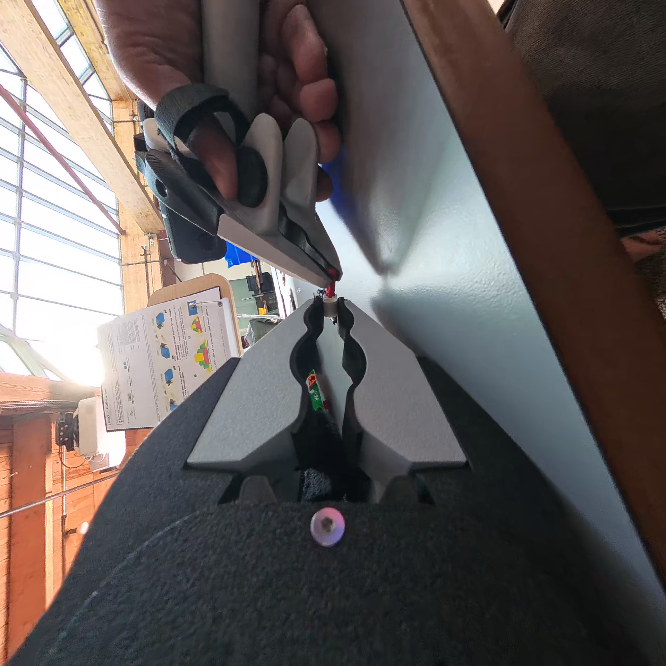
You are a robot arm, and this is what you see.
point (313,446) distance from viewpoint: 24.4 cm
point (320,590) / point (313,446) distance: 21.1 cm
point (320,590) z-depth: 4.3 cm
point (280,14) range from camera: 13.3 cm
point (532,212) range from camera: 6.2 cm
